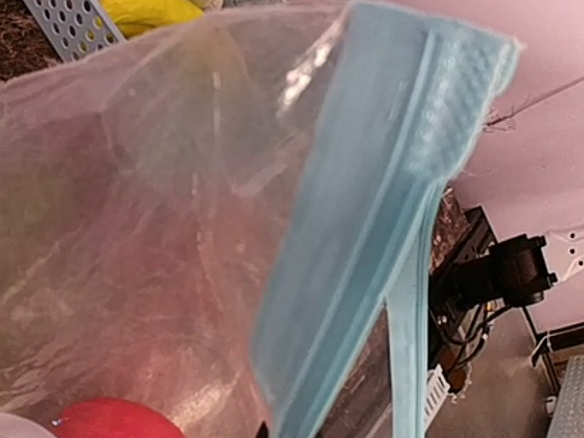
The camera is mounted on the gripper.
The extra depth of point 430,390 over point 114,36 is 25 centimetres.
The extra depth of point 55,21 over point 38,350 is 4 centimetres.
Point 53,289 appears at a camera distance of 30 centimetres.
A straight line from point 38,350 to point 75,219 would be 10 centimetres long.
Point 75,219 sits 32 centimetres from the camera.
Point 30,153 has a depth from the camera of 31 centimetres.
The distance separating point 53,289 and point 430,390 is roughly 44 centimetres.
